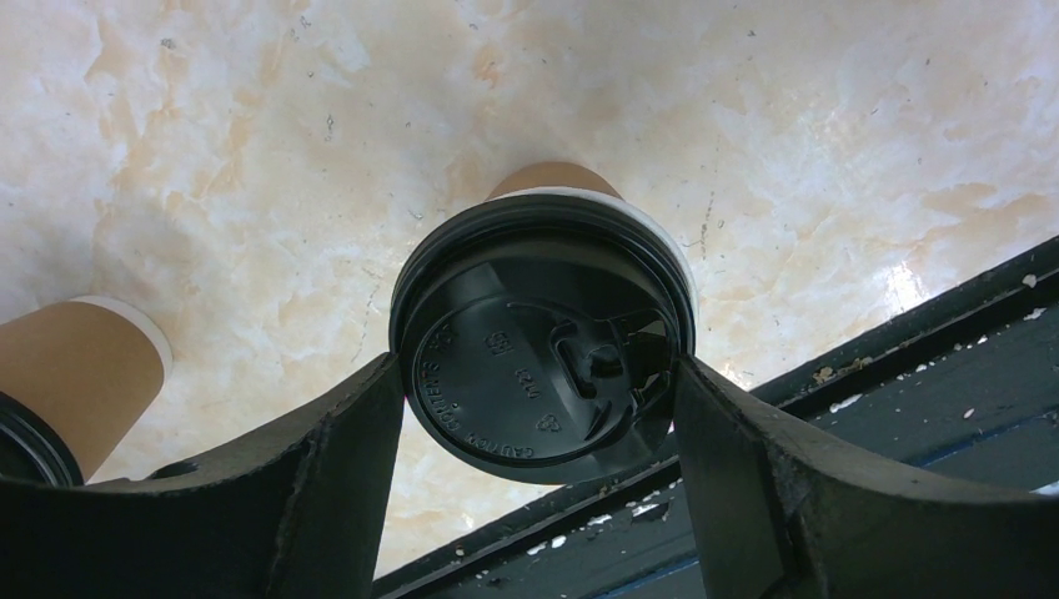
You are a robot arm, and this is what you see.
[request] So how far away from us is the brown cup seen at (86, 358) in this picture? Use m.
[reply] 0.236 m
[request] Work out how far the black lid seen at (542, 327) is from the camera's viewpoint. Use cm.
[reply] 13.6 cm
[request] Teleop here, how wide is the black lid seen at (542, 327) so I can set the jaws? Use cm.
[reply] 8.1 cm
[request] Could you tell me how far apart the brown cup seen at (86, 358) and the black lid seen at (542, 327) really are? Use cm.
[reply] 22.6 cm
